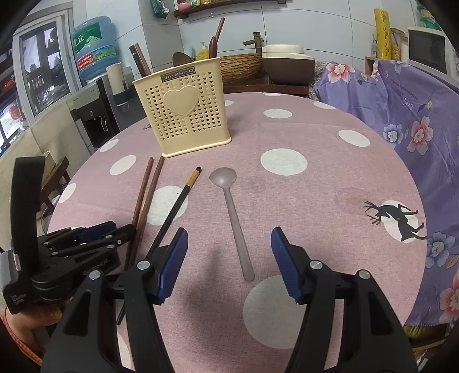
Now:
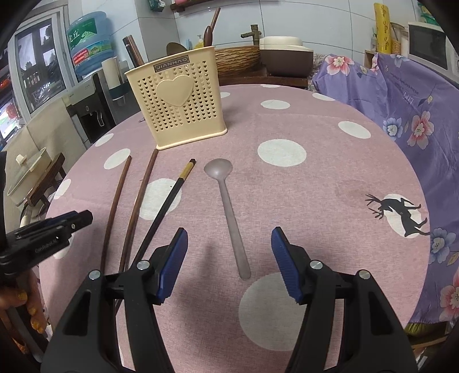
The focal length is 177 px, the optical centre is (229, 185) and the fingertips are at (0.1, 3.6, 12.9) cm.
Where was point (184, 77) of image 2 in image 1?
[190, 87]
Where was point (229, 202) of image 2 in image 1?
[234, 209]
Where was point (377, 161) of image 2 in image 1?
[375, 168]
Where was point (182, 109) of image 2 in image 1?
[188, 119]
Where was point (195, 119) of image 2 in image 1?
[200, 129]
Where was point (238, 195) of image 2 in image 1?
[242, 203]
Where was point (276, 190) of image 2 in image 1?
[278, 198]
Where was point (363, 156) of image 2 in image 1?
[362, 165]
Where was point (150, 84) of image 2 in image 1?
[157, 93]
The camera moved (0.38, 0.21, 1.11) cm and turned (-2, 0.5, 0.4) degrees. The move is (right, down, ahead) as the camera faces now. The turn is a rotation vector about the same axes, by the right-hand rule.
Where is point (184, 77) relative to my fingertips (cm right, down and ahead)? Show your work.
Same point in image 1: (190, 87)
Lens distortion: too large to triangulate
Depth ≈ 21.9 cm
Right of the camera ≈ -6.7 cm
Down from the camera ≈ -16.0 cm
From the fingertips = (right, down, depth) - fingertips = (-6.7, -16.0, 21.9) - (0.1, 3.6, 12.9) = (-6.8, -19.6, 9.0) cm
Between the fingers? no
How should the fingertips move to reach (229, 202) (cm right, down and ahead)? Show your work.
Same point in image 1: (234, 209)
Lens distortion: small
Corrected for the turn = (234, 209) rotated by (2, -0.5, -0.4) degrees = (233, 203)
Parallax in x = 233 - 229 = 4 px, too small to triangulate
Depth ≈ 19.3 cm
Right of the camera = (x - centre x) · depth / focal length = (229 - 229) · 19.3 / 177 = 0.0 cm
Down from the camera = (y - centre y) · depth / focal length = (202 - 185) · 19.3 / 177 = 1.9 cm
From the fingertips = (right, down, depth) - fingertips = (0.0, 1.9, 19.3) - (0.1, 3.6, 12.9) = (-0.1, -1.7, 6.4) cm
Between the fingers? no
